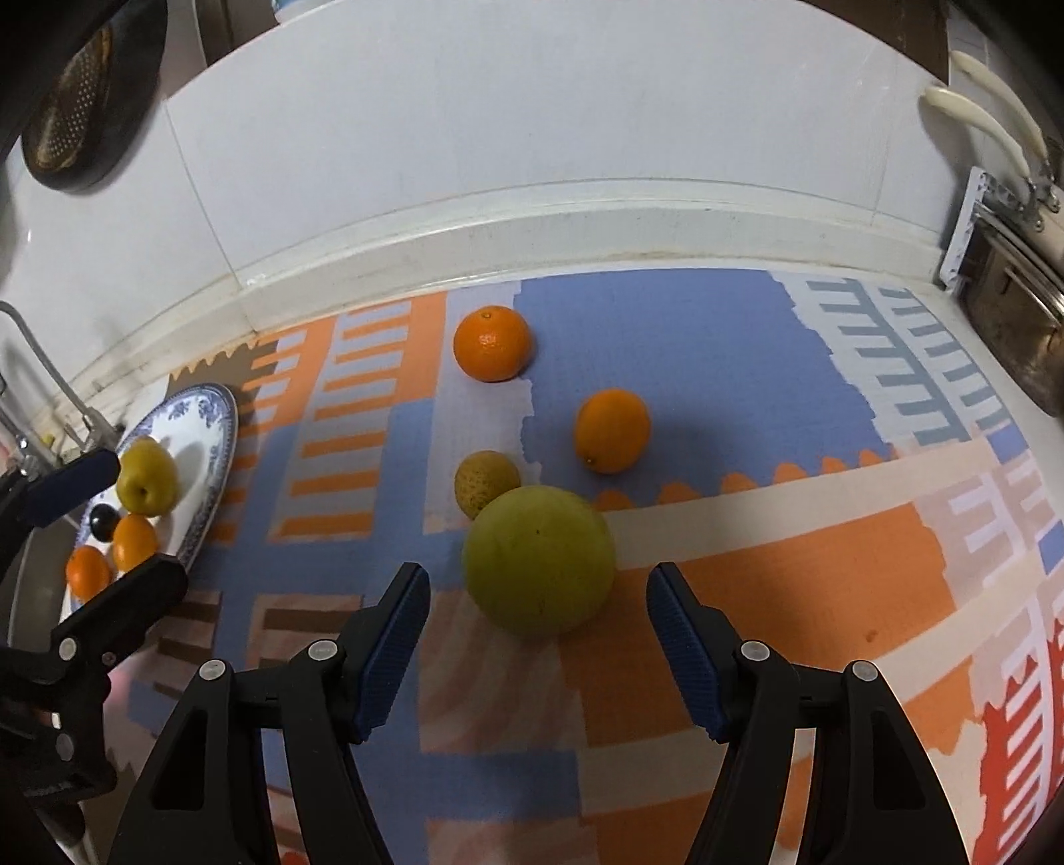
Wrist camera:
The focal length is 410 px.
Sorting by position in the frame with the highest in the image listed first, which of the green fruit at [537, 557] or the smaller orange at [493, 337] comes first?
The smaller orange.

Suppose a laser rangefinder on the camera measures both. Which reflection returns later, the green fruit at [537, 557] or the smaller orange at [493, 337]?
The smaller orange.

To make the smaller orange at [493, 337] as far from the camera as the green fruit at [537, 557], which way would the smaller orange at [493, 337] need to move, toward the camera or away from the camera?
Toward the camera.

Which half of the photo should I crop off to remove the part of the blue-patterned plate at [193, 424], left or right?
Left.

